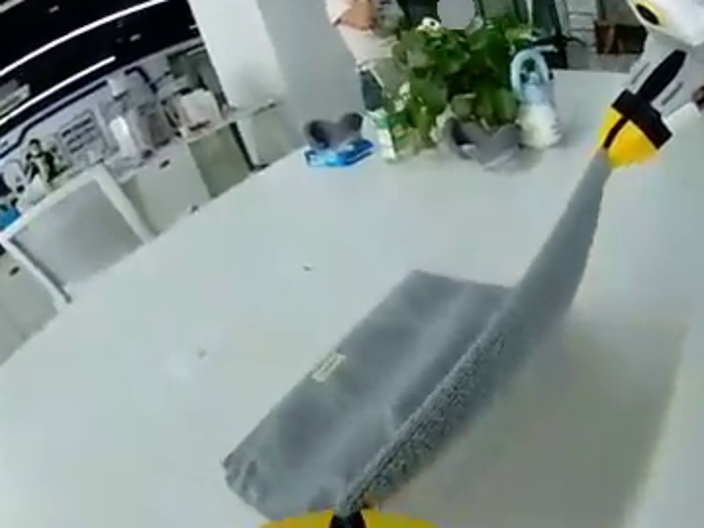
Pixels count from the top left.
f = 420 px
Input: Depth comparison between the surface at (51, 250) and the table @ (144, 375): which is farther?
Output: The surface at (51, 250)
